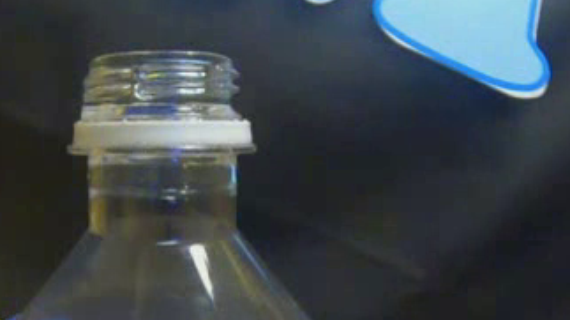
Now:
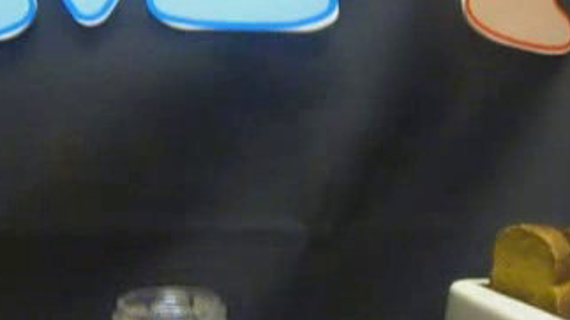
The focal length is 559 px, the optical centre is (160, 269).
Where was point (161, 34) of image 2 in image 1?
[375, 39]
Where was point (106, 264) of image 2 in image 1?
hidden
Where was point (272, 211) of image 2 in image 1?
[401, 246]
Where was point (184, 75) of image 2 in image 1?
[378, 86]
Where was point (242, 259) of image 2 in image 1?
[354, 280]
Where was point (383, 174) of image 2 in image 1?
[512, 251]
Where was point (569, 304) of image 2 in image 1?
out of view
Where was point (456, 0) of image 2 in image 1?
out of view
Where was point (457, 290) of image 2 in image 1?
out of view
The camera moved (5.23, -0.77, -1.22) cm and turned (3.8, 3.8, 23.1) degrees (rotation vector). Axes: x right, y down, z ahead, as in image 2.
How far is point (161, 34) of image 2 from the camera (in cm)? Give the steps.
Same point in image 1: (375, 39)
Lens distortion: too large to triangulate
Depth by eye: about 39.8 cm
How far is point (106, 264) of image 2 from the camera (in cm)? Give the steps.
Same point in image 1: hidden, so can't triangulate
Depth by eye: about 42.9 cm
